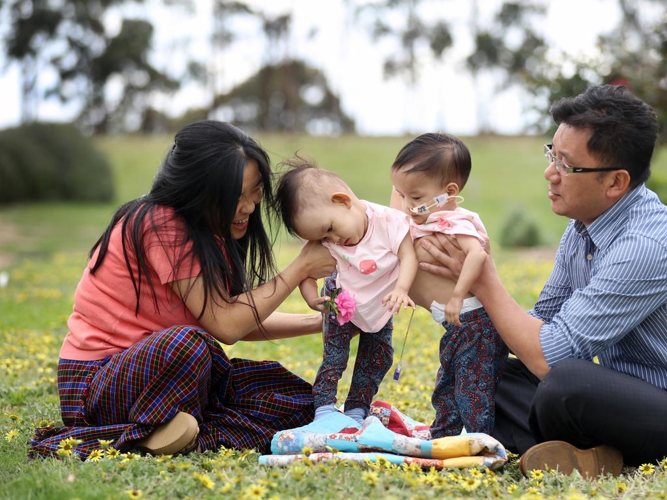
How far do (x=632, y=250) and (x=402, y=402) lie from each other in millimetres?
1882

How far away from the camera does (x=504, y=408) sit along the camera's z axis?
3.45 m

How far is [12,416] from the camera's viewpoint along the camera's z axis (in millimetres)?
3842

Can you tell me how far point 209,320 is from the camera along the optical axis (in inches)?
129

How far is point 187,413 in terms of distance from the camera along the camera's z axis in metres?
3.20

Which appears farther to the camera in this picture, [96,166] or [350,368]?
[96,166]

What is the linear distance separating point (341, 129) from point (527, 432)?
4309 centimetres

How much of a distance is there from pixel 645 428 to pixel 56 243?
1594cm

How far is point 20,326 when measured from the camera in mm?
7070

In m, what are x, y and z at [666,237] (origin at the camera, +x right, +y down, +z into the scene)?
(1.32, -0.05, 2.95)

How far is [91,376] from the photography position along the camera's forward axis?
3268 mm

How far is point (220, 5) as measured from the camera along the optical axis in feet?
128

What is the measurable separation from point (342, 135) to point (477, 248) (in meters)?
36.5

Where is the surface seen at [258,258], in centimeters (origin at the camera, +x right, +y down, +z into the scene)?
(-38, 4, 373)

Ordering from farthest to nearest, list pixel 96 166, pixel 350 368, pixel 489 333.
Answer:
1. pixel 96 166
2. pixel 350 368
3. pixel 489 333

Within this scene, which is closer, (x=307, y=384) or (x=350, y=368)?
(x=307, y=384)

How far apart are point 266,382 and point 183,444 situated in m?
0.63

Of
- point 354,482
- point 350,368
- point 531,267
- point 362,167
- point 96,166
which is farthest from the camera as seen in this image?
point 362,167

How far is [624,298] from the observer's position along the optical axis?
2924 mm

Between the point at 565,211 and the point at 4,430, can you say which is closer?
the point at 565,211

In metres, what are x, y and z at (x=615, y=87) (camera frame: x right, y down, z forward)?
(1.19, -0.69, 3.14)

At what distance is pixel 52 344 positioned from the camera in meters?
6.22

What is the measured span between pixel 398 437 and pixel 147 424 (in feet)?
3.43
